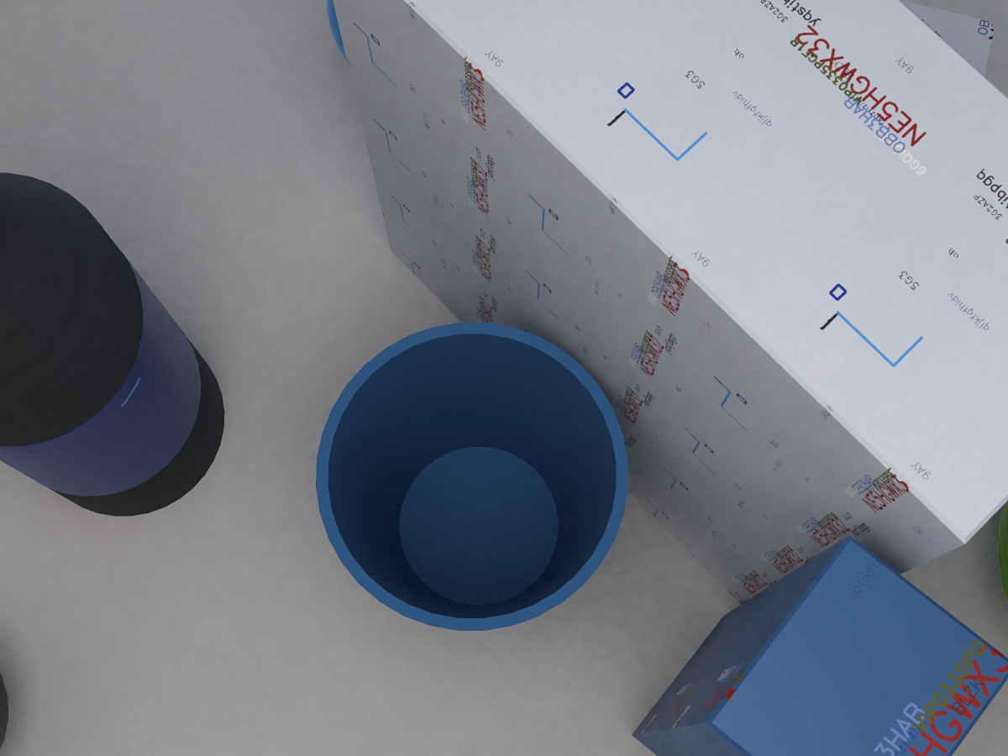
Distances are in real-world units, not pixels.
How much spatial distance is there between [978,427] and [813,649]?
5.3 centimetres

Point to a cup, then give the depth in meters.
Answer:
(472, 476), 0.491 meters

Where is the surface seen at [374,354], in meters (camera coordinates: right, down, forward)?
(-0.041, -0.007, 0.504)

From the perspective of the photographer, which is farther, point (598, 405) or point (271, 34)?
point (271, 34)

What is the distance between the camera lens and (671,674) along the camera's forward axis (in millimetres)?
482

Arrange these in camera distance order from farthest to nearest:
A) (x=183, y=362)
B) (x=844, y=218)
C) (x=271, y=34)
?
(x=271, y=34) > (x=183, y=362) > (x=844, y=218)

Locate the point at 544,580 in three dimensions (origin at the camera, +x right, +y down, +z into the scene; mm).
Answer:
(12, 57, 456)

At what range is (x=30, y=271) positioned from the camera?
0.335 metres

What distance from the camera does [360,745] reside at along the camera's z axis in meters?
0.477

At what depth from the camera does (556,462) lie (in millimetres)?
467

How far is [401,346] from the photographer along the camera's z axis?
1.331ft

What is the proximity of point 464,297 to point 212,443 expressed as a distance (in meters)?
0.089

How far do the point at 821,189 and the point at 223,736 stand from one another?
0.272 m

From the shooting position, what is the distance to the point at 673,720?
1.221ft

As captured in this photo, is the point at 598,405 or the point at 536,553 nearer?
the point at 598,405

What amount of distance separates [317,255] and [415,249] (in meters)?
0.048

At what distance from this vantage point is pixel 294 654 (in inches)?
19.02

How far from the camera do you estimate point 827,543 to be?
35.0cm
